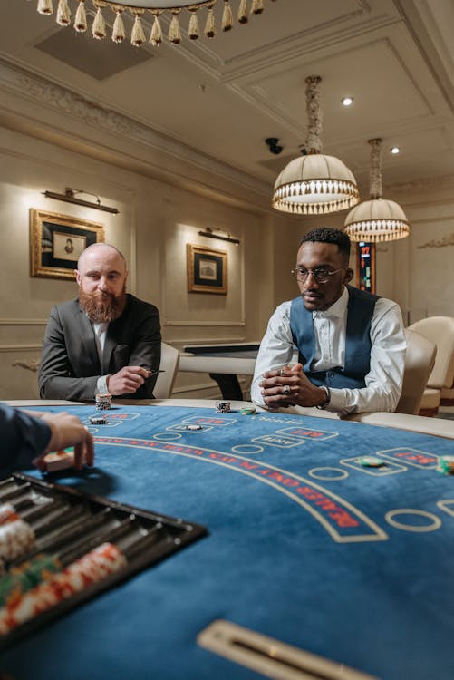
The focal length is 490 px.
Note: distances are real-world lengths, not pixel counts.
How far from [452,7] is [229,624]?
13.3 feet

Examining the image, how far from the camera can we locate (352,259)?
7734 millimetres

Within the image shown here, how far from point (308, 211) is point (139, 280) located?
2086mm

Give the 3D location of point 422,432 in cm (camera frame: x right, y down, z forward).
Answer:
(55, 26, 138)

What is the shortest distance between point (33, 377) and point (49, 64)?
2.64 m

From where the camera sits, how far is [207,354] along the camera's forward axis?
4598 millimetres

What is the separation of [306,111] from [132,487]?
440cm

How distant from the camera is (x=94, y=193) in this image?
5098mm

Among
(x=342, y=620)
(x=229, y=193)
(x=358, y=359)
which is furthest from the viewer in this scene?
(x=229, y=193)

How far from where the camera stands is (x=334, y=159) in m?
3.77

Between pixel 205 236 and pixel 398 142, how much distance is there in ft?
8.39

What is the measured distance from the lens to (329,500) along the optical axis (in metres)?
0.87

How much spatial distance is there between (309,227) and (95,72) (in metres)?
4.77

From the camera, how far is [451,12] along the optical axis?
11.0ft

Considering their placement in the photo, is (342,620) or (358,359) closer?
(342,620)

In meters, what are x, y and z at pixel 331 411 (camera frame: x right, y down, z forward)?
(0.36, 0.25, 1.73)

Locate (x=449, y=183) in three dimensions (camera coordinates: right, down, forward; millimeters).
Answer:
(3082, -2170, 6867)

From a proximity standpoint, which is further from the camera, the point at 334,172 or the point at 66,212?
the point at 66,212

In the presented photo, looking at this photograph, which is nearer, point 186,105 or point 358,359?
point 358,359

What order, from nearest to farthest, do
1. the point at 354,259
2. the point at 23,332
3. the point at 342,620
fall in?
the point at 342,620 < the point at 23,332 < the point at 354,259

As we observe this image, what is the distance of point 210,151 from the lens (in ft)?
19.3

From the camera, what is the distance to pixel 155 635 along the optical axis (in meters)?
0.51

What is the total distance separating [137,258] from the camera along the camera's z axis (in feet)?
18.3
